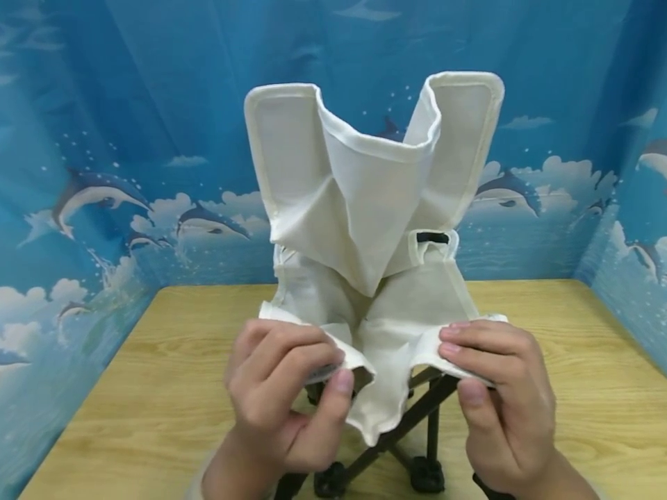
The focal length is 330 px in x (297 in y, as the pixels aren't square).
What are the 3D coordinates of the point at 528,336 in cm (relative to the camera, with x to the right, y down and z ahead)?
(13.1, 6.4, 22.3)

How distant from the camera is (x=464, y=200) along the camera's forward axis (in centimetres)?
30.6

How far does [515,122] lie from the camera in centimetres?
54.3

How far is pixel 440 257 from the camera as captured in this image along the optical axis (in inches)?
12.88

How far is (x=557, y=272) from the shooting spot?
78.5 cm

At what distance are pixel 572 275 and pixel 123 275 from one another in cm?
100.4

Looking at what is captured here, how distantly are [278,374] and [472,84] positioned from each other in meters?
0.26

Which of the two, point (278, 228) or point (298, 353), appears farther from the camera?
point (278, 228)

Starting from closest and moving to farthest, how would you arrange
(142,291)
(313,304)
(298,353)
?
(298,353) → (313,304) → (142,291)

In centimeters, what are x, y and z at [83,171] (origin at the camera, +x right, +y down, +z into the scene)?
(-44.6, -15.5, 58.2)

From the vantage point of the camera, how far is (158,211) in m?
0.68

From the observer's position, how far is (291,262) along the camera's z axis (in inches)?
13.31

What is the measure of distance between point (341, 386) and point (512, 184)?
1.877 ft

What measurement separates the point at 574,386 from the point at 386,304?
42.6cm

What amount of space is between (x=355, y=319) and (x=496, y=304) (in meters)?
0.44

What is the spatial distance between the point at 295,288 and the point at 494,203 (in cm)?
47.9

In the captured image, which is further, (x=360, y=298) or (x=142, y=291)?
(x=142, y=291)

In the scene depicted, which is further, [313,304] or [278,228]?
[313,304]

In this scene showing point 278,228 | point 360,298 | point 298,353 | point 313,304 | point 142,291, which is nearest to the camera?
point 298,353

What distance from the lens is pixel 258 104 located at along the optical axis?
0.843 ft

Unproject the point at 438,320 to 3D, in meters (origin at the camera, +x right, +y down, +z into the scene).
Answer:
(0.114, 0.085, 0.360)

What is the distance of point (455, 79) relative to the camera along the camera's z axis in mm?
246

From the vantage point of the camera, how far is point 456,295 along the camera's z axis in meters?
0.34
